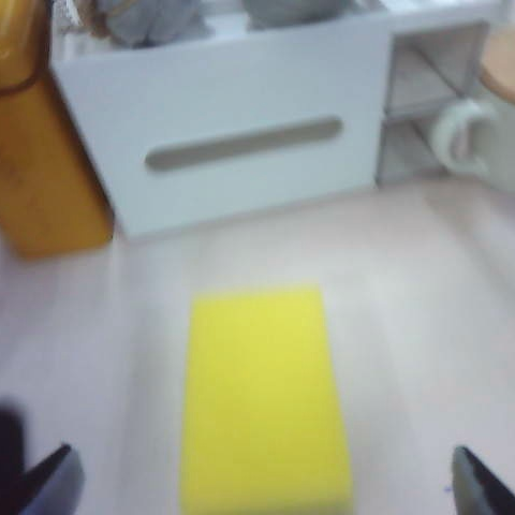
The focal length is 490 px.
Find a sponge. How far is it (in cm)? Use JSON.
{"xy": [264, 442], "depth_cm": 20.0}
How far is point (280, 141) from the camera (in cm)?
29.2
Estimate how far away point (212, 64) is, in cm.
24.4
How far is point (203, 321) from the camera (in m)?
0.24
